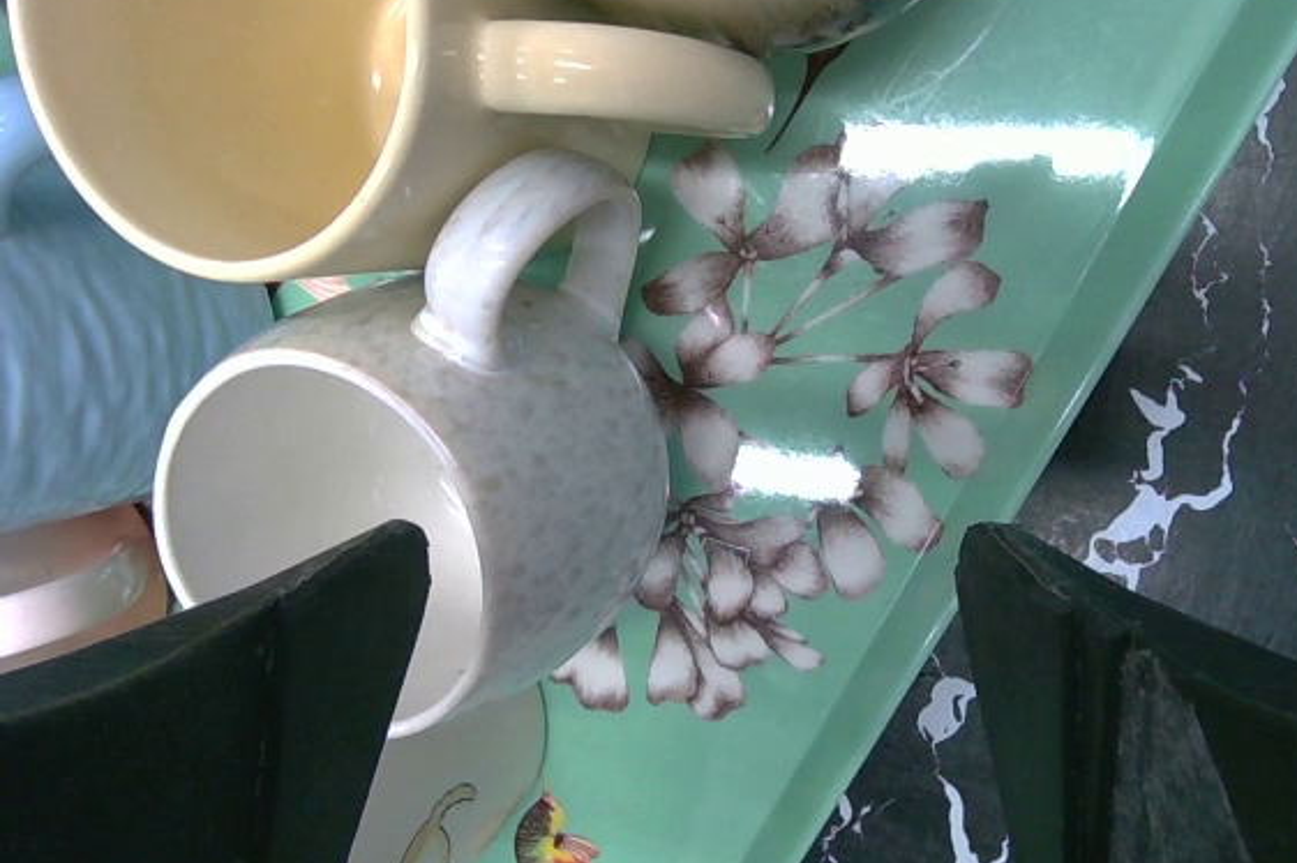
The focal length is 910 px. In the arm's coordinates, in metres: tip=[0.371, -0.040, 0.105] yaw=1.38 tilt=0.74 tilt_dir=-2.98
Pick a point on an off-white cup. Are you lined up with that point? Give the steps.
Off-white cup: pixel (280, 68)
Spot straight below the gripper: (801, 439)
Offset right in the image ≈ -0.110 m
Offset up in the image ≈ 0.086 m
Image right, in the arm's axes = (cos(yaw), sin(yaw)) = (cos(1.38), sin(1.38)) = (0.190, 0.982)
Image up, in the arm's axes = (-sin(yaw), cos(yaw)) = (-0.982, 0.190)
Move = offset right * image right + offset up * image up = -0.110 * (0.190, 0.982) + 0.086 * (-0.982, 0.190) = (-0.105, -0.092) m
Goal = tip + move = (0.371, -0.040) + (-0.105, -0.092) = (0.266, -0.132) m
Length of the move = sqrt((-0.105)^2 + (-0.092)^2) = 0.140 m
Lined up (within 0.02 m)? 0.140 >= 0.02, so no
